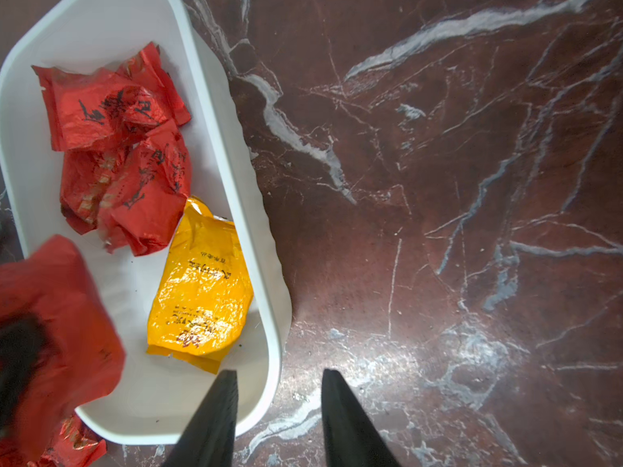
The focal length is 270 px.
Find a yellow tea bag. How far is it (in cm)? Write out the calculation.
Pixel: (202, 300)
Edges: (184, 360), (226, 221)
Size in pixels = √((226 - 184)² + (360 - 221)²) = 145 px
Physical size ≈ 9.6 cm
Distance = focal length × physical size / size in pixels = 270 × 9.6 / 145 = 17.9 cm
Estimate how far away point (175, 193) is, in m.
0.185
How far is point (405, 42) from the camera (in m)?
0.159
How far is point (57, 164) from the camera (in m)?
0.205
